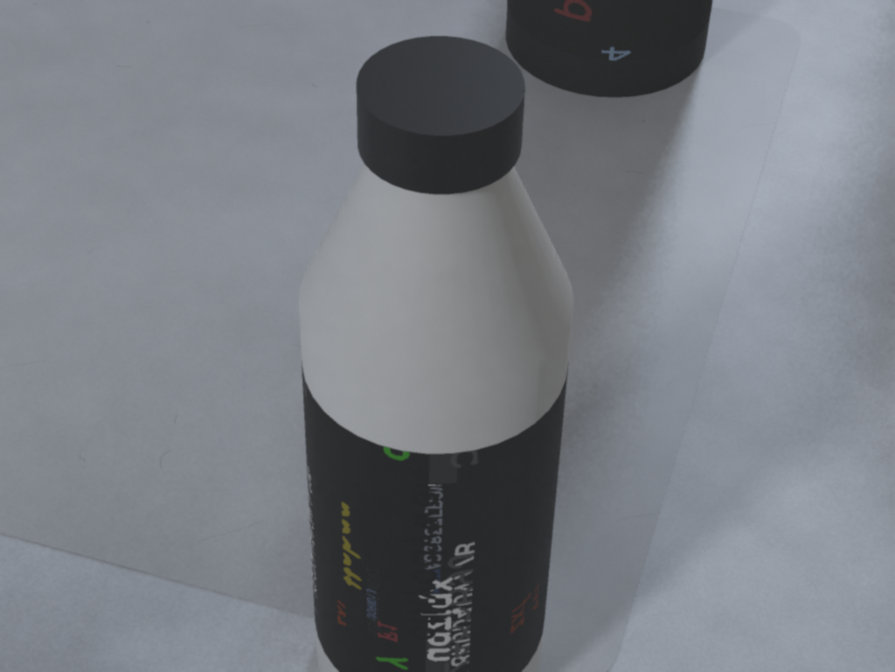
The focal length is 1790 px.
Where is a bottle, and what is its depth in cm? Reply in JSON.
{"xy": [434, 377], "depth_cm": 33.1}
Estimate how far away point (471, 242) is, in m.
0.323
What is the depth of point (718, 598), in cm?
44.5
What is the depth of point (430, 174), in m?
0.312
